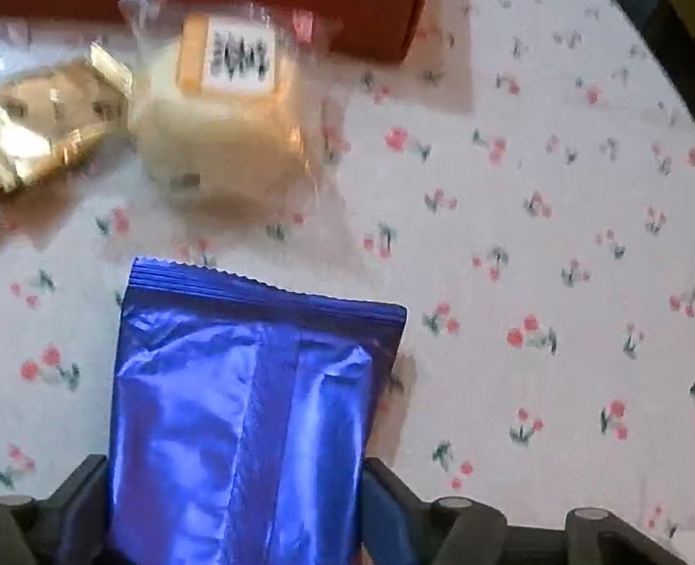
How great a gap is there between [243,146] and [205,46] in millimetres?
42

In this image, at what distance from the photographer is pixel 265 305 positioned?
5.62 inches

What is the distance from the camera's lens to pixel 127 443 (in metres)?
0.125

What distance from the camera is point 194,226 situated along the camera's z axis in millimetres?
209

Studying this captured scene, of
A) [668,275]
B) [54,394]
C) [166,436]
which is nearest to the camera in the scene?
[166,436]

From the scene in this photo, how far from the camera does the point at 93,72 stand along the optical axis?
220 mm

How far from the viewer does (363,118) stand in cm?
24.6

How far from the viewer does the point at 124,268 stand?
19.6cm

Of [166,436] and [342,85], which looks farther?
[342,85]

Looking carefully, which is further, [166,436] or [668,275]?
[668,275]

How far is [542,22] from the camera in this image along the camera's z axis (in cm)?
30.7

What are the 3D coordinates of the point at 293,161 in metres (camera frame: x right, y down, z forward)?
(-0.016, -0.037, 0.190)

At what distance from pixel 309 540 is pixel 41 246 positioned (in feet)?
0.456

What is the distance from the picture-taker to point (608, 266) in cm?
23.3

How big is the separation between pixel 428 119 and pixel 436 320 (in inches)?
3.56

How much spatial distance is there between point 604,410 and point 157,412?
150 mm

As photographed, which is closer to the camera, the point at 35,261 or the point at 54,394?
the point at 54,394

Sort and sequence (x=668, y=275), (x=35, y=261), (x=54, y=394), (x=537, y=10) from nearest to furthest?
(x=54, y=394), (x=35, y=261), (x=668, y=275), (x=537, y=10)

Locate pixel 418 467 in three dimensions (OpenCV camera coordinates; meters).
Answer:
(0.022, 0.054, 0.182)

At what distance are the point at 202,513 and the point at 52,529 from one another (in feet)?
0.119

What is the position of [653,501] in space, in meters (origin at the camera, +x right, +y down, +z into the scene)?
(0.108, 0.071, 0.189)

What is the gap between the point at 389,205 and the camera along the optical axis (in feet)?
0.744

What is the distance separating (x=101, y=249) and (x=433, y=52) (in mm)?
172
